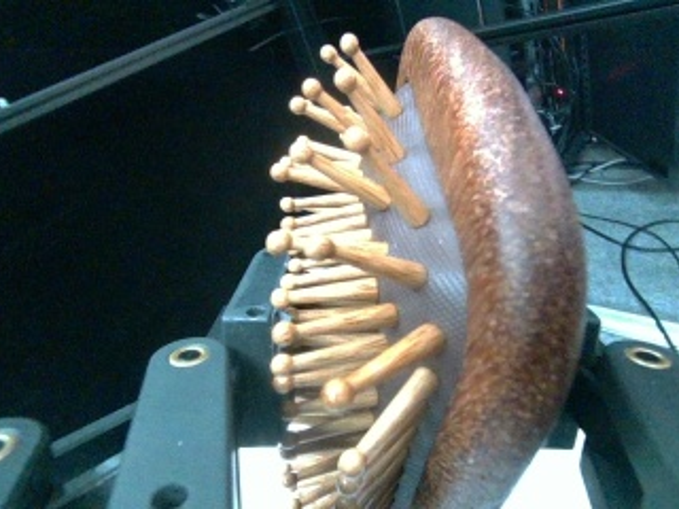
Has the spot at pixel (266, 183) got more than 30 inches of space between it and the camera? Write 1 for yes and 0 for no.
1
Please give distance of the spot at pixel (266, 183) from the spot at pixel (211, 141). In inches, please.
8.1 inches
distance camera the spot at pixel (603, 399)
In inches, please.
2.7 inches
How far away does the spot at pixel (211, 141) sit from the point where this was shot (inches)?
46.4 inches
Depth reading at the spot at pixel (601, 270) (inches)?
52.9 inches
